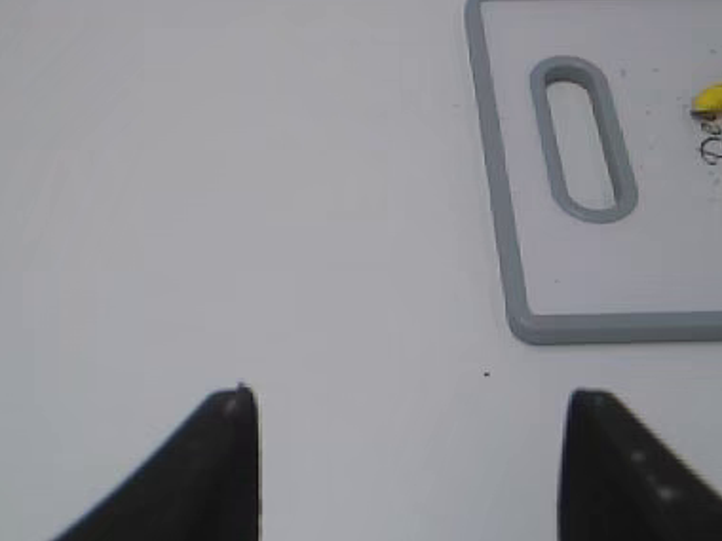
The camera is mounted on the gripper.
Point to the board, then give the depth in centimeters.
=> (500, 166), 44.5 cm
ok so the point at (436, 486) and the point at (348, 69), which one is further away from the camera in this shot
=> point at (348, 69)
